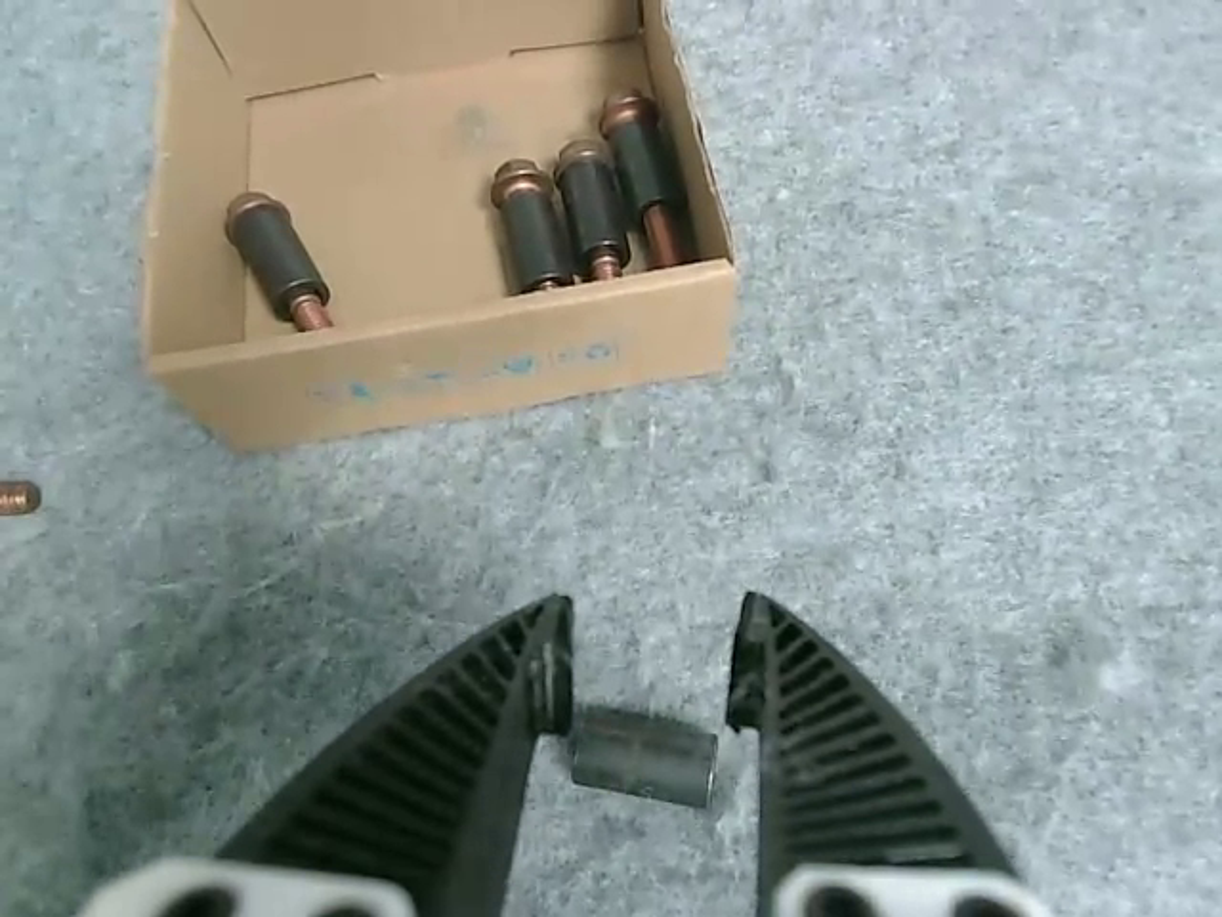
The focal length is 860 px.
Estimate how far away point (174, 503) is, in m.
0.256
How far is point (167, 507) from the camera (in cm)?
25.6
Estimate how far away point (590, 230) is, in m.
0.268
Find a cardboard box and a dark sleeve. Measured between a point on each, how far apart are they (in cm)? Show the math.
Cardboard box: at (438, 373), depth ~ 23.6 cm
Dark sleeve: at (648, 755), depth ~ 20.7 cm
Gap in the image plane ~ 11.1 cm
Depth gap = 23.6 - 20.7 = 2.9 cm
Straight-line distance = sqrt(gap in the image plane**2 + depth gap**2) = sqrt(11.1**2 + 2.9**2) = 11.5 cm
